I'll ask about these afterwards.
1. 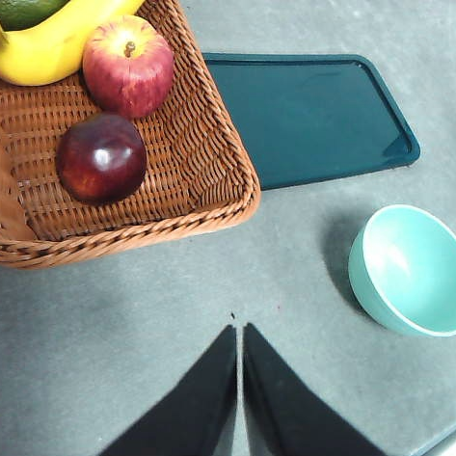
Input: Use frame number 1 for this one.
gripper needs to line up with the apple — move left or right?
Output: left
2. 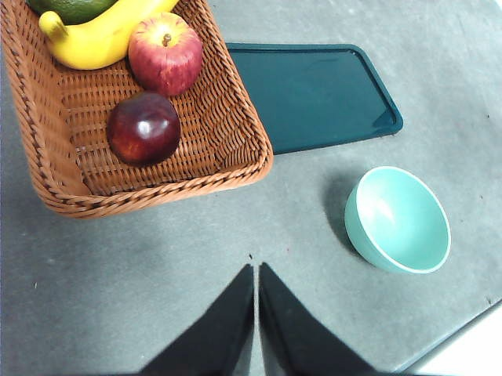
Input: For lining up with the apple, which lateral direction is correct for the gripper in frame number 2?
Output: left
